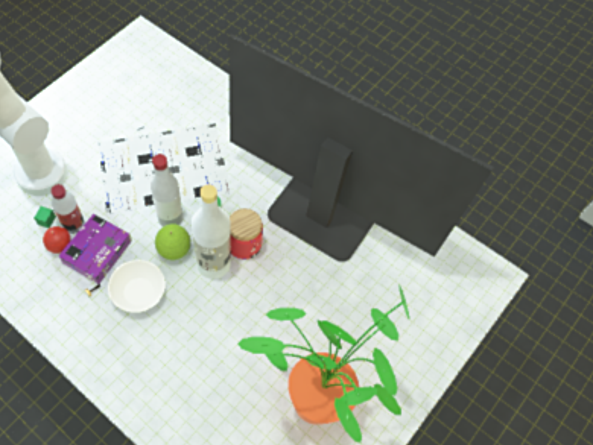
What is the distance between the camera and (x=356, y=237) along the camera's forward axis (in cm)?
140.8

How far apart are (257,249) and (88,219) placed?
385 mm

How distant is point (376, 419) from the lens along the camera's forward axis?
4.006 feet

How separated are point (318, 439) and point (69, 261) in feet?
2.10

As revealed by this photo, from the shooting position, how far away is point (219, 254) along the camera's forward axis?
48.77 inches

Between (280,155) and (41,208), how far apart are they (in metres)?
0.55

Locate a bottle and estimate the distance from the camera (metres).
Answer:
[166,193], 1.261 metres

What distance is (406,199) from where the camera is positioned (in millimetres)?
1217

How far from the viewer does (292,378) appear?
3.692ft

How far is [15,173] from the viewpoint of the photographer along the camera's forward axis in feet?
4.53

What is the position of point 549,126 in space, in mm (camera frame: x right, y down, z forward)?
(948, -357, 2459)

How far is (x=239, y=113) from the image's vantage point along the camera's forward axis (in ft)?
4.28

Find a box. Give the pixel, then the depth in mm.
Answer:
(96, 248), 1304 mm

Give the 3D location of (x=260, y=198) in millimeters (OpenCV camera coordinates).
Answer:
(-86, -56, 1448)

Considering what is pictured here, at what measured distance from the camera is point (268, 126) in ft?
4.21
